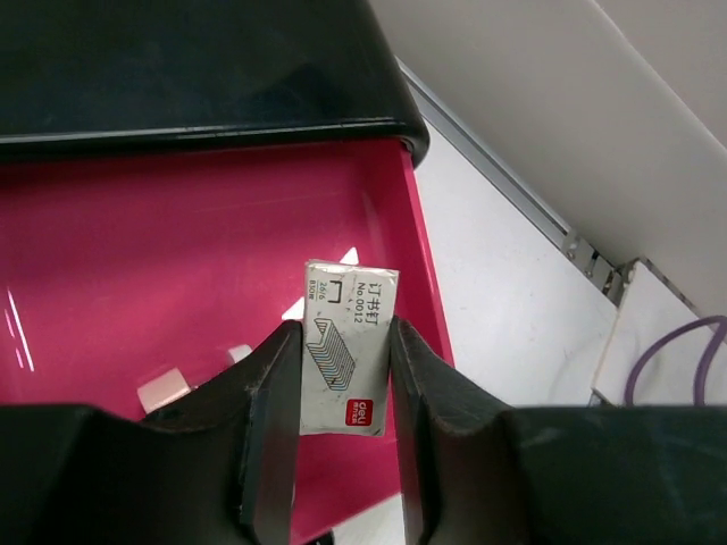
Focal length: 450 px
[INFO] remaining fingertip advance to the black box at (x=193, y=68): 7 centimetres
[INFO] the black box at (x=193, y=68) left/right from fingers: 5 centimetres left
